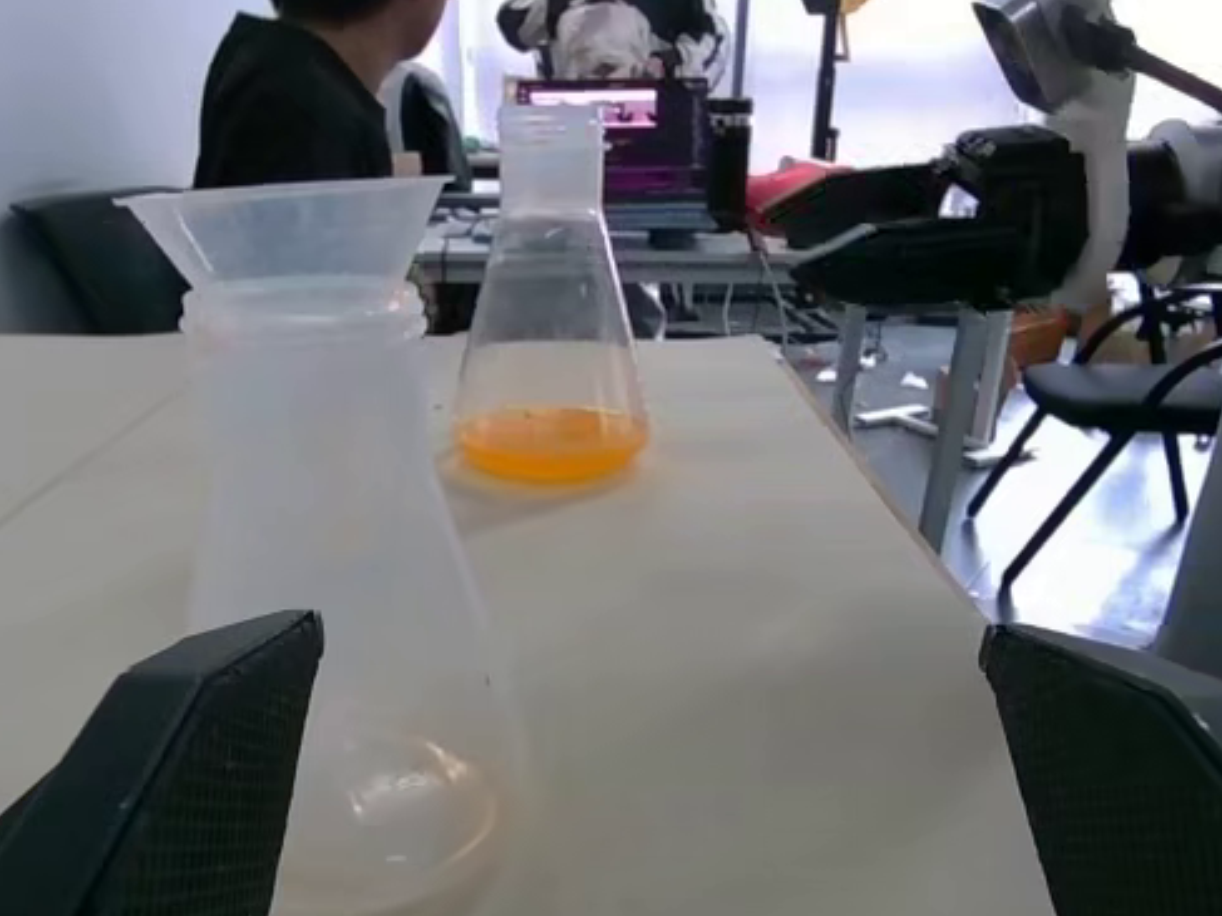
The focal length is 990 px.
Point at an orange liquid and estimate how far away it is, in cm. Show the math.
Pixel: (515, 445)
Edge pixels: (460, 445), (643, 445)
Span in the image = 643 - 460 = 183 px
Actual span ≈ 8.7 cm
Depth = focal length * actual span / span in the image = 990 * 8.7 / 183 = 47.1 cm
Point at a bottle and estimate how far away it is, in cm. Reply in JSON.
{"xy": [548, 397], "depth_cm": 43.3}
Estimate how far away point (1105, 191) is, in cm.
31.6
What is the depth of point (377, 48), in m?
1.013
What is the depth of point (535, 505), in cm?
45.0
